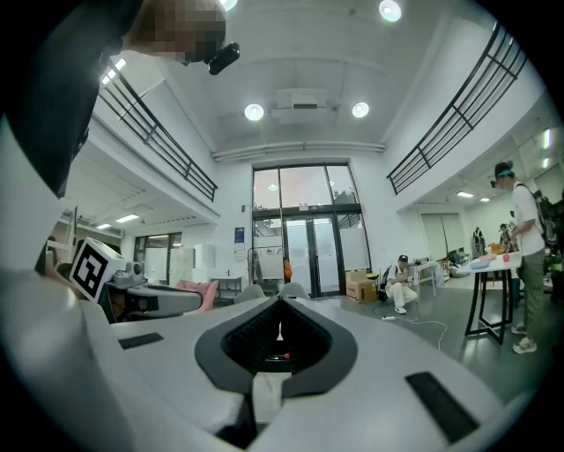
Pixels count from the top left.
the surface at (262, 147) distance to camera - 4.0 m
distance from the surface at (185, 202) to the surface at (166, 233) - 2.6 m
more distant: the surface at (318, 219) or the surface at (185, 202) - the surface at (318, 219)
the surface at (261, 127) depth value - 3.8 m
point-to-point distance the surface at (261, 127)–the surface at (307, 135) - 1.7 m
the surface at (193, 214) z-depth - 3.3 m
